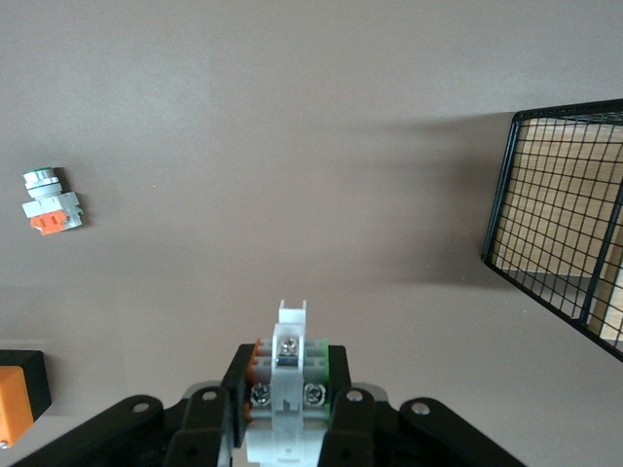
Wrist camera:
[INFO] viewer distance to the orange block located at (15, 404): 399 mm
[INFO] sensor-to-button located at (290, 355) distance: 133 mm
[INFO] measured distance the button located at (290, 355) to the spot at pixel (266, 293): 290 mm
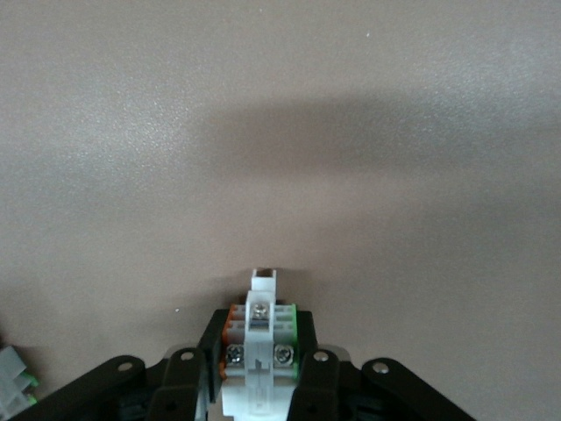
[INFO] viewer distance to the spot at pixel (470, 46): 139 mm
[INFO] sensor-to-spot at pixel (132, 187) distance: 149 mm
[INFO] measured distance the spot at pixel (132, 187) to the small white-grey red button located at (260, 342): 86 mm
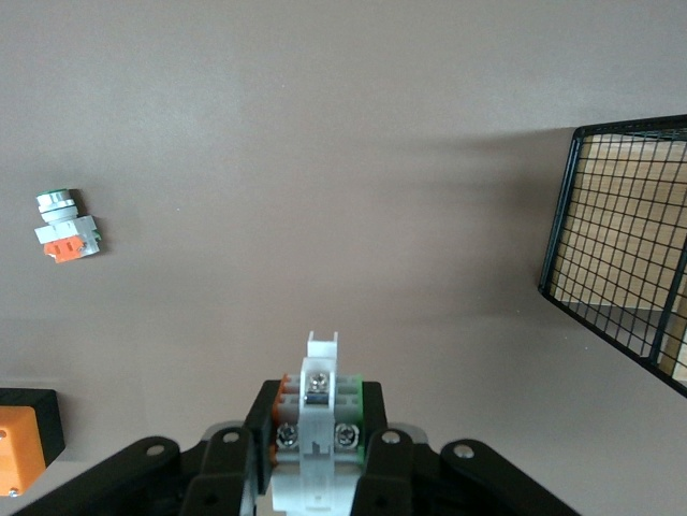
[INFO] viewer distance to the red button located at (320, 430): 129 mm
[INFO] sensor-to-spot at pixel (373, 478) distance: 92 mm
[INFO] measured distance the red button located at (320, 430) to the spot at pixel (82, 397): 428 mm
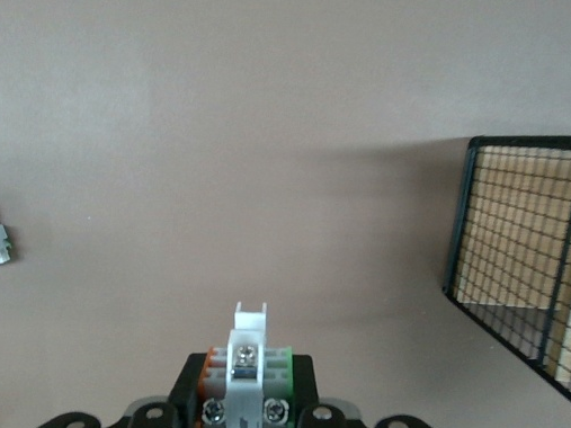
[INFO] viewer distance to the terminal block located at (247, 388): 125 mm
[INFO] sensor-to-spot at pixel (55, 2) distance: 379 mm
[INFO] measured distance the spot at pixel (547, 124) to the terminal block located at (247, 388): 409 mm
